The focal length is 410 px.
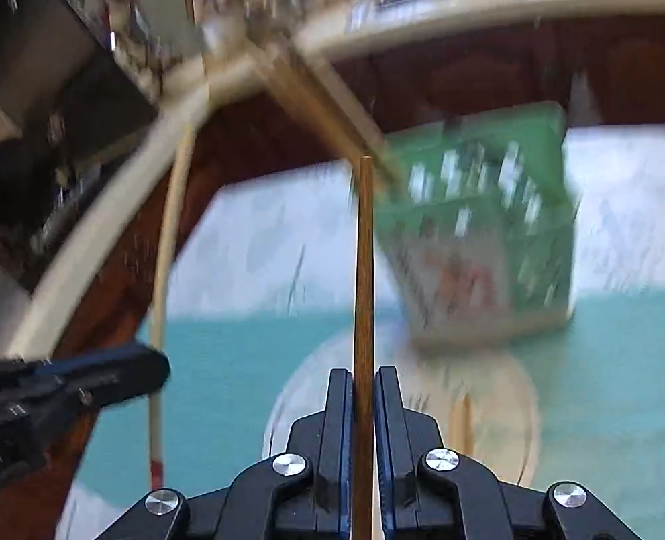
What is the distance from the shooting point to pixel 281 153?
905 millimetres

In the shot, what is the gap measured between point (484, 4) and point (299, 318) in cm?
62.8

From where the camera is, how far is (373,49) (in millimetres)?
681

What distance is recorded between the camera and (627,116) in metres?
0.642

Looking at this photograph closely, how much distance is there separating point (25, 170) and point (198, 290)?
1.520 ft

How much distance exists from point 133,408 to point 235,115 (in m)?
0.651

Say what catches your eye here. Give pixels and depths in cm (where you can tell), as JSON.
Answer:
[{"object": "round plate", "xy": [509, 412], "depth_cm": 26.5}, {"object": "darker brown chopstick", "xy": [362, 278]}, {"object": "green utensil holder", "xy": [488, 238]}]

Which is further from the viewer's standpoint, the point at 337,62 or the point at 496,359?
the point at 337,62

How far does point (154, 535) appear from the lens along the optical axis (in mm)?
65

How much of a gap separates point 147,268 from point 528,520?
2.156 ft

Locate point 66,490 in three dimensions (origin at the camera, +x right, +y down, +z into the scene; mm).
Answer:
(-365, 290, 410)

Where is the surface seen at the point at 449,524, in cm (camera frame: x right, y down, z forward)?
(2.3, 5.2, 7.1)

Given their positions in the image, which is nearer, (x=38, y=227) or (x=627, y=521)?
(x=627, y=521)

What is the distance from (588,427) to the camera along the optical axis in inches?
9.09

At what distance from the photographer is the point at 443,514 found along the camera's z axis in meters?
0.073

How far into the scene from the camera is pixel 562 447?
0.231 m

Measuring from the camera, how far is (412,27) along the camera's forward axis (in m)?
0.636

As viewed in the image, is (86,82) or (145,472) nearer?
(145,472)
